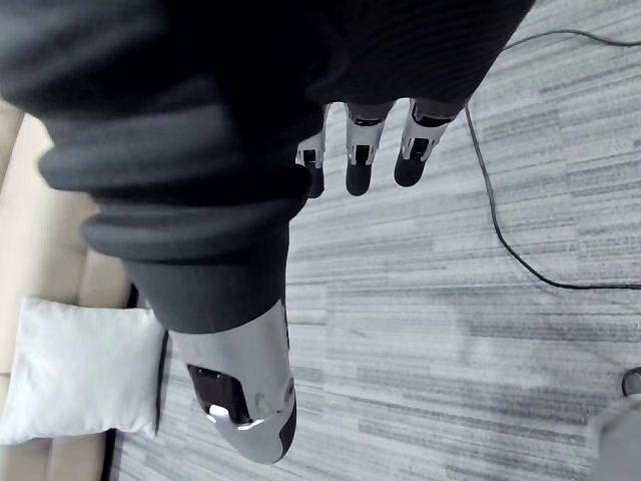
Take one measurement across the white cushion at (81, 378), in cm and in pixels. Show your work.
Actual size ≈ 37.3 cm
Endpoints: (76, 435), (88, 308)
Size in pixels = sqrt((88 - 76)^2 + (435 - 308)^2) = 128 px
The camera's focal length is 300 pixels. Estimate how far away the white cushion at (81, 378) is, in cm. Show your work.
Depth = focal length * actual size / size in pixels = 300 * 37.3 / 128 = 87.4 cm
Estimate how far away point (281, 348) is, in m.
0.077
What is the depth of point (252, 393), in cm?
7.1
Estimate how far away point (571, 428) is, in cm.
46.1
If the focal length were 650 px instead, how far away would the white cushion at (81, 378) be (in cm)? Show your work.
Depth = focal length * actual size / size in pixels = 650 * 37.3 / 128 = 189.4 cm
